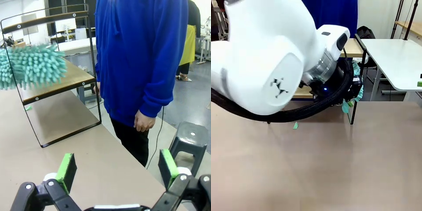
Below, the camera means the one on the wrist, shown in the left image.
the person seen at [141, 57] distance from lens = 19 inches
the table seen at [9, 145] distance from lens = 18 inches
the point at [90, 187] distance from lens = 13 inches
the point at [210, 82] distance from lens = 106 inches
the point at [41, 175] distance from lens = 14 inches
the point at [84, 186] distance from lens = 13 inches
